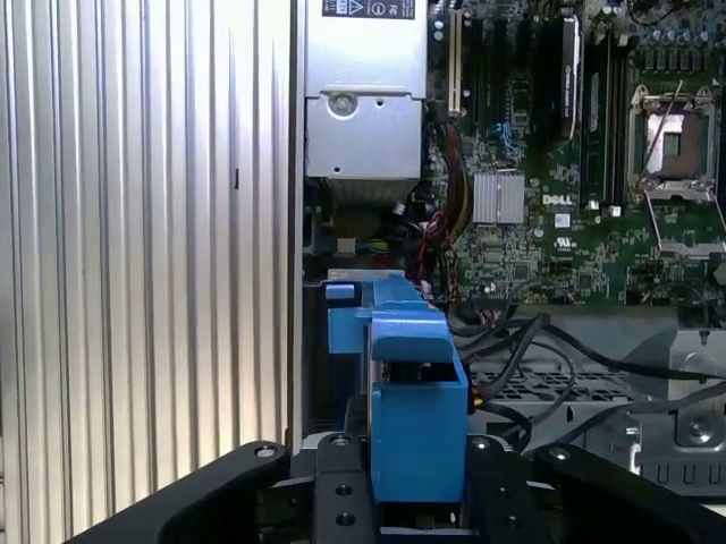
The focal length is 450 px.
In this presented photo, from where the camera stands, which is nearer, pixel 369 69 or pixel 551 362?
pixel 369 69

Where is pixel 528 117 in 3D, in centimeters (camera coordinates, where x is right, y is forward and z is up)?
(14.4, 38.7, 13.9)

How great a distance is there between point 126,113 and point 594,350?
47.7 centimetres

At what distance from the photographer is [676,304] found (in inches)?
15.58

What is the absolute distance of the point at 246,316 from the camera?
0.413m

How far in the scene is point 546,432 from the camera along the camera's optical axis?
31.8 cm

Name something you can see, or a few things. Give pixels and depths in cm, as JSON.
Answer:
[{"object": "slatted table", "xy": [148, 227], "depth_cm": 40.6}, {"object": "motherboard", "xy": [567, 227], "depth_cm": 39.3}, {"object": "disk", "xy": [415, 385], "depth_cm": 10.8}]

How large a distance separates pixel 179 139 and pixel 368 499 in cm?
39.5

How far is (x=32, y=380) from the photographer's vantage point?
0.408 metres

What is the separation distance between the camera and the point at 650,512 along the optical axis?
0.283 feet

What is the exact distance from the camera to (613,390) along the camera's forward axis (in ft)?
1.140

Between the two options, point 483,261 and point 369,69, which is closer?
point 369,69

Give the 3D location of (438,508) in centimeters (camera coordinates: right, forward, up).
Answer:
(1.9, 11.2, -5.8)

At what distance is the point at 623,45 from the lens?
372 mm

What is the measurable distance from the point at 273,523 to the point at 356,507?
0.029 metres

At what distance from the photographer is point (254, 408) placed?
16.30 inches

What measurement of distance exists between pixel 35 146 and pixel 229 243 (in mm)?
194

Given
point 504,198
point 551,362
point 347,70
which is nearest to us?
point 347,70
